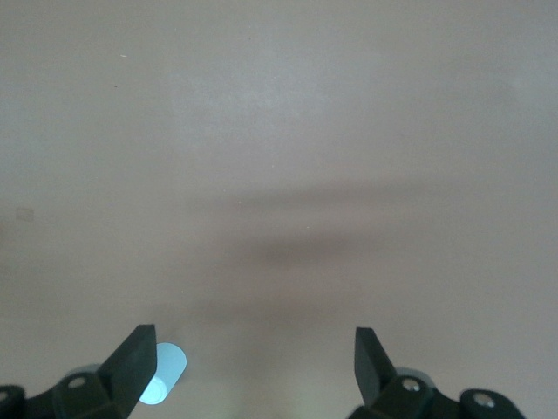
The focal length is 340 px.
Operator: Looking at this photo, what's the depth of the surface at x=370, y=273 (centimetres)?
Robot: 59.7 cm
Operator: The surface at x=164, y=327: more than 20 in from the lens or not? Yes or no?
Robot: yes
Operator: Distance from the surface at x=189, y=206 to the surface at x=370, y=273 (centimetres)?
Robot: 33.8 cm
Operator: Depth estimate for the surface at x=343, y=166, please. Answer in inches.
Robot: 22.0 in
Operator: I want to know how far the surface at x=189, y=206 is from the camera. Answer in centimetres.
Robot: 57.7 cm
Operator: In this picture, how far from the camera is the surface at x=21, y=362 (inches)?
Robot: 25.5 in
